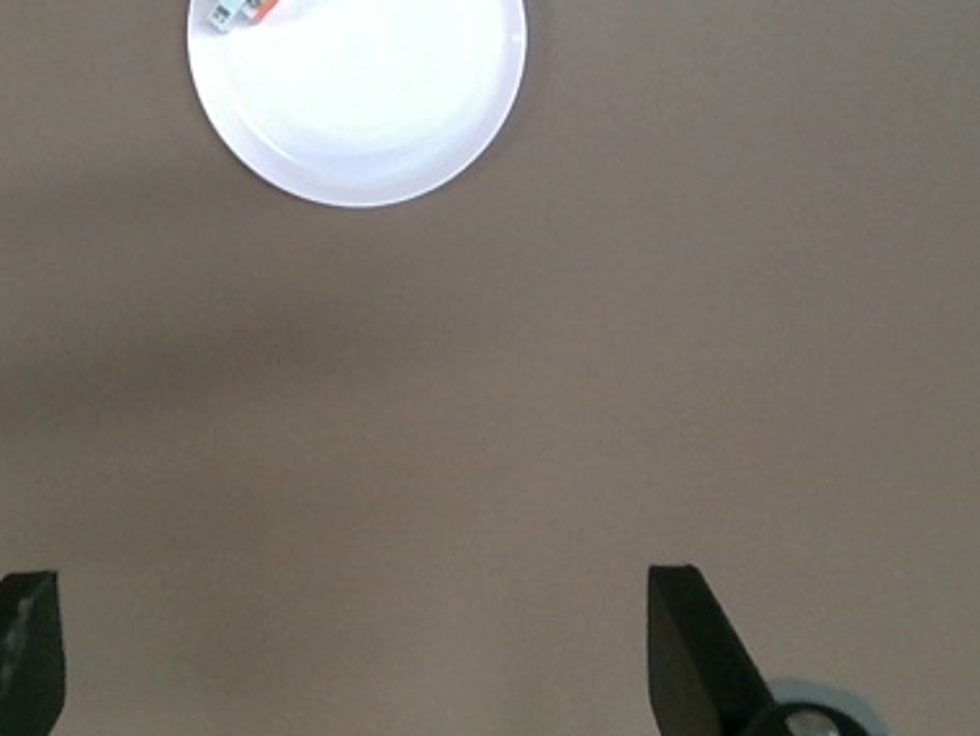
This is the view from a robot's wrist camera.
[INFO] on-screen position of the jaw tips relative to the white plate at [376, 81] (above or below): below
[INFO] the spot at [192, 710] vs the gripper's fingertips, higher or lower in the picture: lower
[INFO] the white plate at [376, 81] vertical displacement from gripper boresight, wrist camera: 94mm up
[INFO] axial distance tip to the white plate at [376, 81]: 410mm
